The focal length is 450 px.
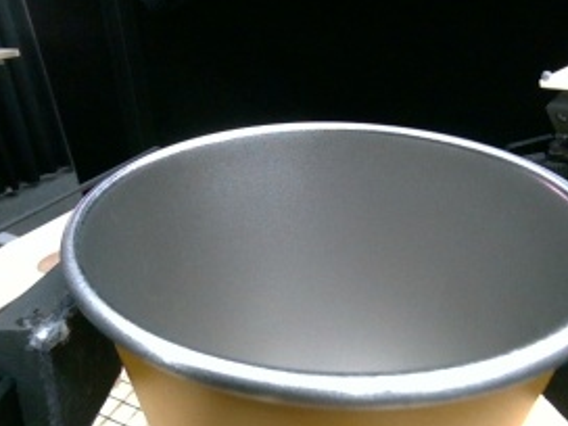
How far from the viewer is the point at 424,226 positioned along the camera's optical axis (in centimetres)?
9.6

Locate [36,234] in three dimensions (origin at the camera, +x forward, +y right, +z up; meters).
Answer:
(0.487, -0.270, -0.024)

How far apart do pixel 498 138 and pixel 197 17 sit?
3.085 ft

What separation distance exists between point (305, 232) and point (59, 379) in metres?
0.060

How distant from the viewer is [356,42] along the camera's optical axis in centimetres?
119.9

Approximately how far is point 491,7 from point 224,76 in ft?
2.530

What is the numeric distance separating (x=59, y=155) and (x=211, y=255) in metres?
2.715

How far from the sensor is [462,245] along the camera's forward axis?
0.294 ft

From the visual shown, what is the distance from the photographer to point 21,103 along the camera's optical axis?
2.287 metres

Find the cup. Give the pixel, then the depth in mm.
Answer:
[345,280], 114 mm

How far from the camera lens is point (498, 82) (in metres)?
1.075

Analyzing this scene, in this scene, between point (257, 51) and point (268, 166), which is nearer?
point (268, 166)

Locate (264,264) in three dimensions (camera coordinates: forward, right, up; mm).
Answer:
(107, -5, -12)

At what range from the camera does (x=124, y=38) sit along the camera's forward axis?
4.777ft

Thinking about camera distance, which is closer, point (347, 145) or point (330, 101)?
point (347, 145)

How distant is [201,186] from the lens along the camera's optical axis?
91 millimetres

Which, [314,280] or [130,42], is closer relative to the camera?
[314,280]

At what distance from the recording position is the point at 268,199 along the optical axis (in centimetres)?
10.0
